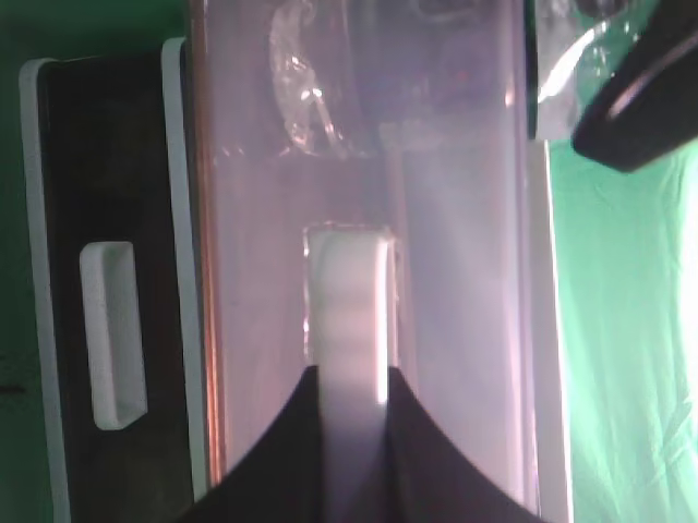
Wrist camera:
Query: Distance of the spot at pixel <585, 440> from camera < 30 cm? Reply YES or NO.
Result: NO
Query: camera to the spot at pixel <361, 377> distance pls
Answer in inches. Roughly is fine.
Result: It's 4 in away.
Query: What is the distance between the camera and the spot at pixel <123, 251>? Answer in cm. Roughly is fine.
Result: Maybe 31 cm.
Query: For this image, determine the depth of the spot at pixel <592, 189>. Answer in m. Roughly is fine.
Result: It's about 0.47 m away.
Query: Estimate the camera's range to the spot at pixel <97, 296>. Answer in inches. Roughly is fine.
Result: Looks like 12 in.
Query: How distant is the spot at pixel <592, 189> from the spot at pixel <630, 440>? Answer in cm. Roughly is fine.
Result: 23 cm or so.
